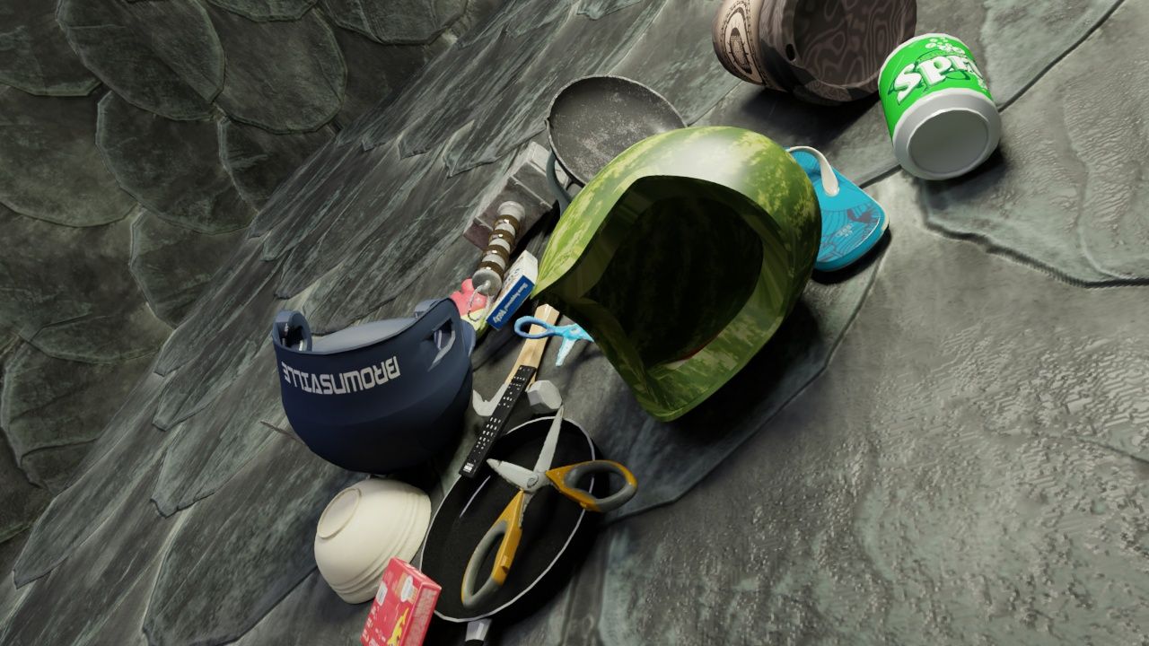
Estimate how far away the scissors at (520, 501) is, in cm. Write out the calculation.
Opposite edges: (461, 601), (636, 479)
Actual size across the line of sight ≈ 19.8 cm
Size in pixels = √((636 - 461)² + (601 - 479)²) = 213 px
Focal length ≈ 820 px
Distance = focal length · actual size / size in pixels = 820 · 19.8 / 213 = 76.2 cm
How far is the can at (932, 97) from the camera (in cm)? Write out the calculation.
Opposite edges: (921, 34), (959, 176)
Actual size across the line of sight ≈ 13.6 cm
Size in pixels = √((959 - 921)² + (176 - 34)²) = 147 px
Distance = focal length · actual size / size in pixels = 820 · 13.6 / 147 = 75.9 cm
